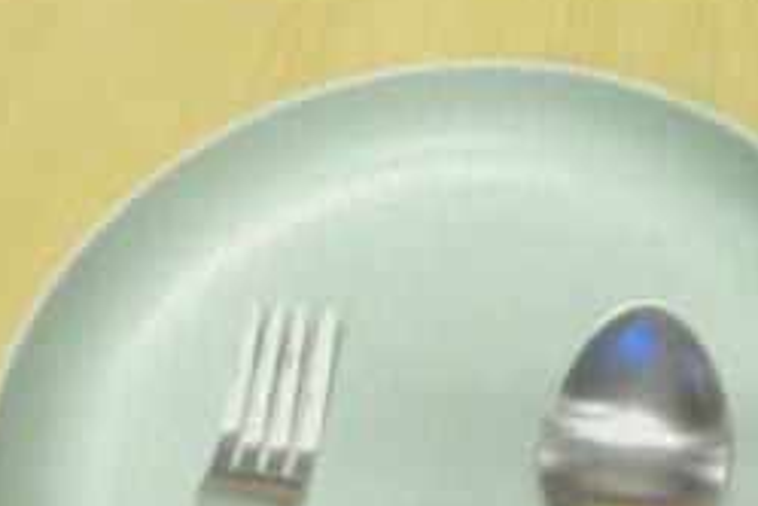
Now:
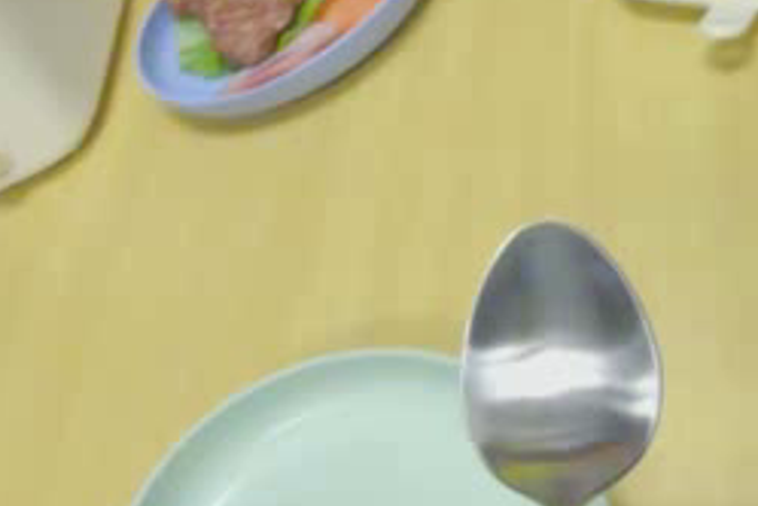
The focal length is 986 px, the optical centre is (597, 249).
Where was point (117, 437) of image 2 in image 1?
[32, 197]
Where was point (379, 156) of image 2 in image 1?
out of view
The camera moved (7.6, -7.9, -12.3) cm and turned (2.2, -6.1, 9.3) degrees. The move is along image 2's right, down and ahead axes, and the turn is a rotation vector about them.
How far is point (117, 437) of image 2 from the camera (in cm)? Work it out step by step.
Match in image 1: (32, 197)
Lens distortion: too large to triangulate
Depth by eye ≈ 39.5 cm
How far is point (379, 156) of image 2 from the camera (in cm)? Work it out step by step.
Match in image 1: out of view, so can't triangulate
Depth by eye ≈ 46.6 cm
